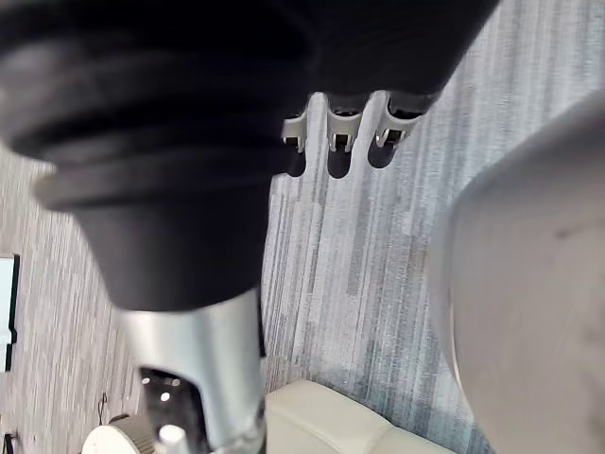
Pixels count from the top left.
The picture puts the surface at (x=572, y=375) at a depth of 5.9 inches.
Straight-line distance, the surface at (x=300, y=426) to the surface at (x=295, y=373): 8.3 inches.
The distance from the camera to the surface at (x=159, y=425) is 2.4 inches.
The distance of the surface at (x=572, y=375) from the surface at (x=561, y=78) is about 20.6 inches.
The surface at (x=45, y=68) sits 1.9 inches from the camera.
